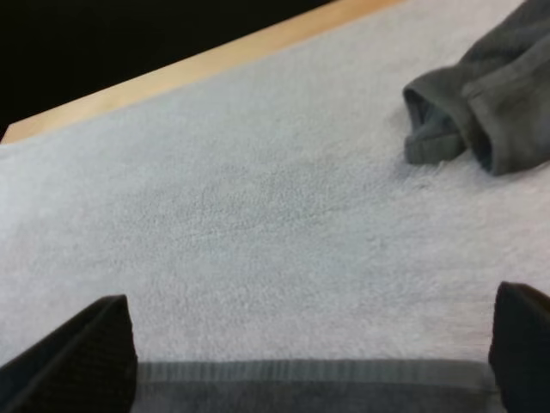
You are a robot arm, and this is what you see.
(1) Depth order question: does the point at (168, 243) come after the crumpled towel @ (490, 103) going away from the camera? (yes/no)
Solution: yes
